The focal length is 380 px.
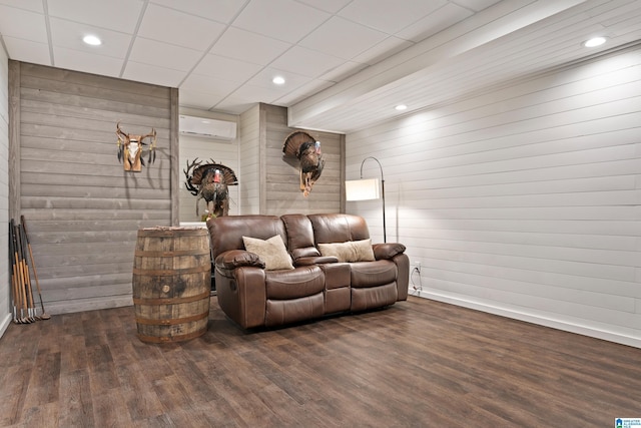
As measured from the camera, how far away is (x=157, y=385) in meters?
2.35

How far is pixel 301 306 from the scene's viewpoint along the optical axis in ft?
11.9

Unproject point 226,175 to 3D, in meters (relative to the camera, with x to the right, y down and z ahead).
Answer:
(-1.37, -0.56, 5.55)

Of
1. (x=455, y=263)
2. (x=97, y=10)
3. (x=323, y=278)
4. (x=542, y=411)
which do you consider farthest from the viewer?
(x=455, y=263)

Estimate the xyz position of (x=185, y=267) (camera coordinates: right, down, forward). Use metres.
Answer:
(-1.11, 0.44, 3.11)

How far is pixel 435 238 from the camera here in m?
4.75

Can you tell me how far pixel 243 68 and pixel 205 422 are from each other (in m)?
3.50

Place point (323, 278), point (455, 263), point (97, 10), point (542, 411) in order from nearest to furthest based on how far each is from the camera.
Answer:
point (542, 411) < point (97, 10) < point (323, 278) < point (455, 263)

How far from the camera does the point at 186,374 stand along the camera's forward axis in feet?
8.25

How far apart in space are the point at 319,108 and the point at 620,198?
336cm

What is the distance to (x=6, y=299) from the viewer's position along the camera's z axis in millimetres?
3670

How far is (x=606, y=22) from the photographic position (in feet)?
8.75

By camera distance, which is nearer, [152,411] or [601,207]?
[152,411]

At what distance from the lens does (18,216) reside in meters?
3.93

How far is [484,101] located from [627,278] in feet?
7.24

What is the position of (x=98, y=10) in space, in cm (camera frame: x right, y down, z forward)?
(-174, -159, 296)

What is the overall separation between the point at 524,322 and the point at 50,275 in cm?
497

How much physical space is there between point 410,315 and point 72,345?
10.2 feet

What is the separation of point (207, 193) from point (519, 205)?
3.76m

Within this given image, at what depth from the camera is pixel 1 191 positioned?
347 cm

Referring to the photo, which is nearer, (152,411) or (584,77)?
(152,411)

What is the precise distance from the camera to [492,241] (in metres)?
4.09
